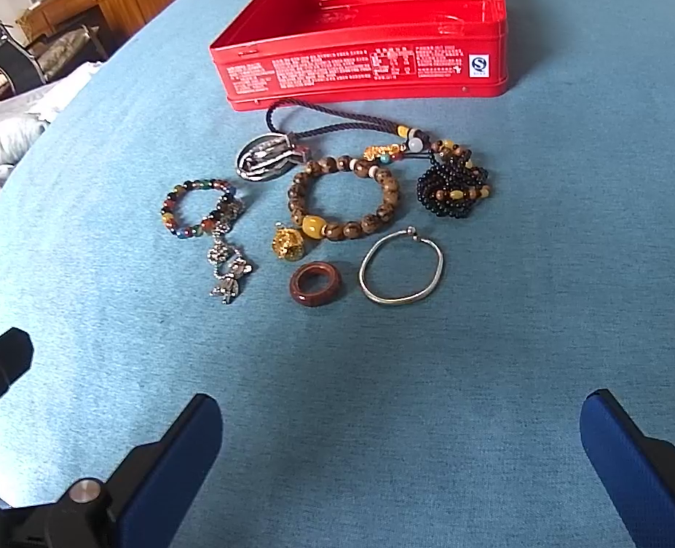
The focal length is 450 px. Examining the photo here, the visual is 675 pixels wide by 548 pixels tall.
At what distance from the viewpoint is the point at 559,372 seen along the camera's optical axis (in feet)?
0.61

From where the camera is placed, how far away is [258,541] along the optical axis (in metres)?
0.18

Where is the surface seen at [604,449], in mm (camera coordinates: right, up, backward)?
(61, -42, -86)

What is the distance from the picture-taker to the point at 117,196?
0.35 m

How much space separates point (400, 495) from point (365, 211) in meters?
0.17

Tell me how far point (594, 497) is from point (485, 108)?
27.7 cm

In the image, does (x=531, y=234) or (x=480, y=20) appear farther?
(x=480, y=20)

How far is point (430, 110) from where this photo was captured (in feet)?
1.06

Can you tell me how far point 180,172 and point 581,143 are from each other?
0.31m

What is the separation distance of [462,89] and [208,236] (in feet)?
0.72

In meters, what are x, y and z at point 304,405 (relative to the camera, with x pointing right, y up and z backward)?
(-0.017, -0.063, -0.210)

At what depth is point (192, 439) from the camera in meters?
0.10

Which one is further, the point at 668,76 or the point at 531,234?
the point at 668,76

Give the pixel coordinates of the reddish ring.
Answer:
(317, 283)

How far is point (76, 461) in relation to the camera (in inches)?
8.56

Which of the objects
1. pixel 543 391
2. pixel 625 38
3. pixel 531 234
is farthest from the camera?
pixel 625 38

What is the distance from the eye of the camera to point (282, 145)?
309 millimetres

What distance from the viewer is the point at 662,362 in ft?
0.57
